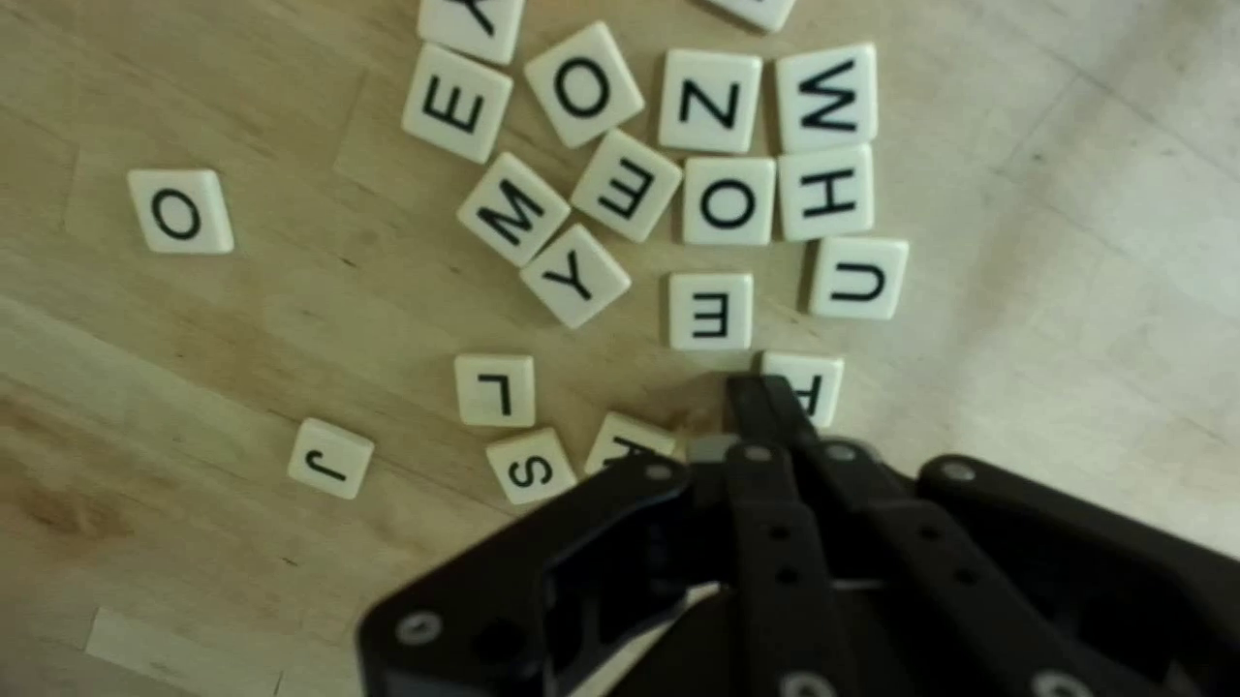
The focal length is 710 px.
Query: Quick one: is the block located at [578, 75] under 4 centimetres wide?
(A) Yes
(B) No
Result: A
